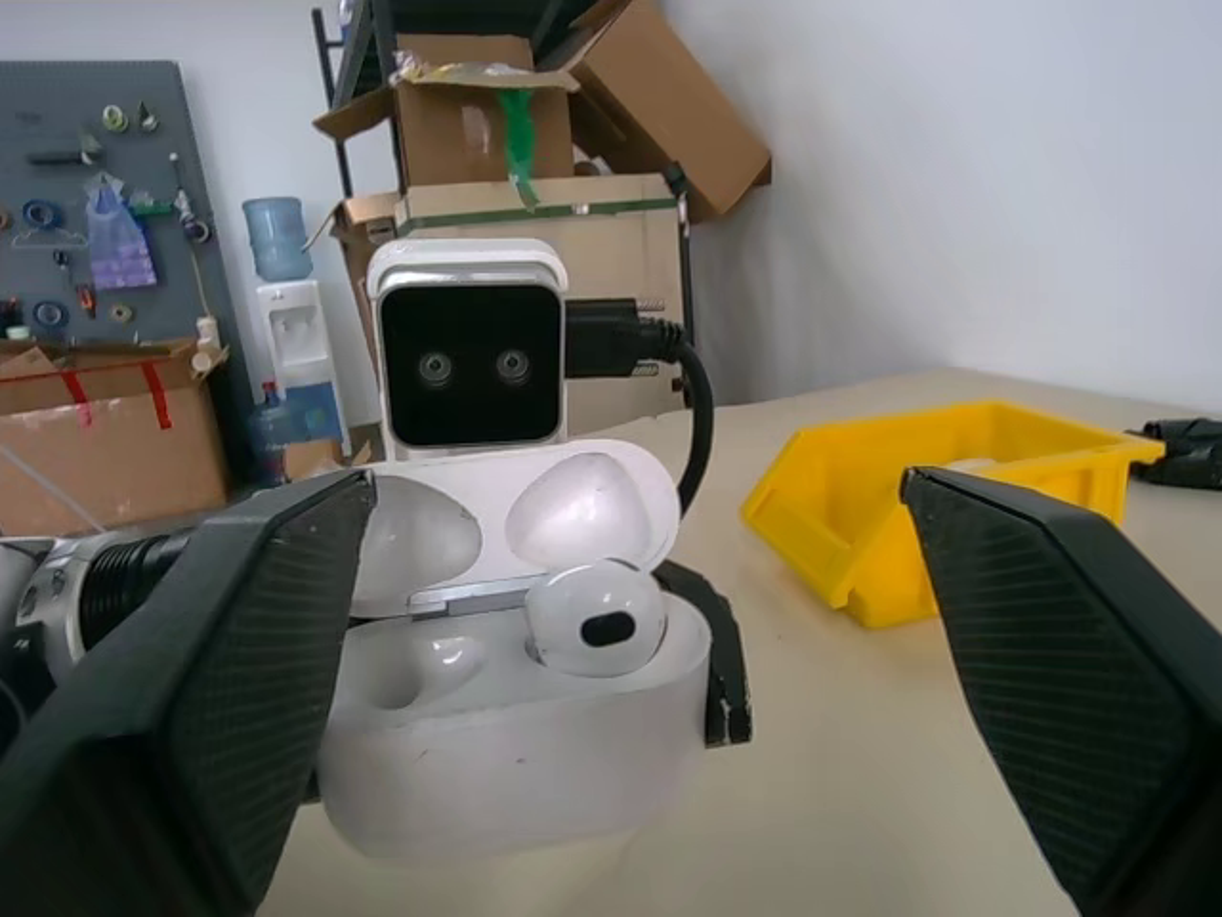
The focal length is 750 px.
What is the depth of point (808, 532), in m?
0.388
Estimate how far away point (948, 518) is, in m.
0.092
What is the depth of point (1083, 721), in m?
0.067
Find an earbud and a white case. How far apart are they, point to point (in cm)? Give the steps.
Earbud: at (596, 616), depth ≈ 10.7 cm
White case: at (464, 749), depth ≈ 9.6 cm
Offset across the image ≈ 2.3 cm
Depth offset = 10.7 − 9.6 = 1.1 cm
Distance = √(offset across the image² + depth offset²) = √(2.3² + 1.1²) = 2.5 cm
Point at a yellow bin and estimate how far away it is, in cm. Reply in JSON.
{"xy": [799, 495], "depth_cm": 45.0}
